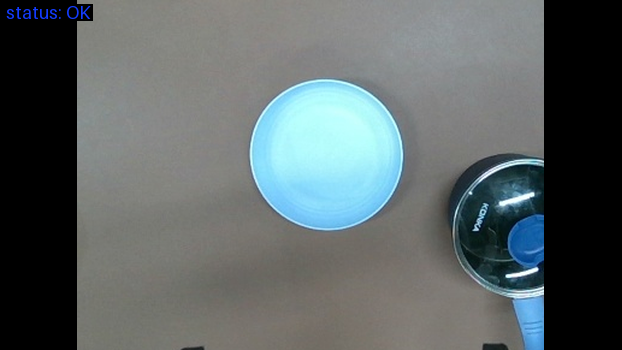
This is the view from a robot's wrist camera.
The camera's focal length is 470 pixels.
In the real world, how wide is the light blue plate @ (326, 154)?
200 mm or so.
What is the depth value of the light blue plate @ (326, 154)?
Approximately 625 mm.
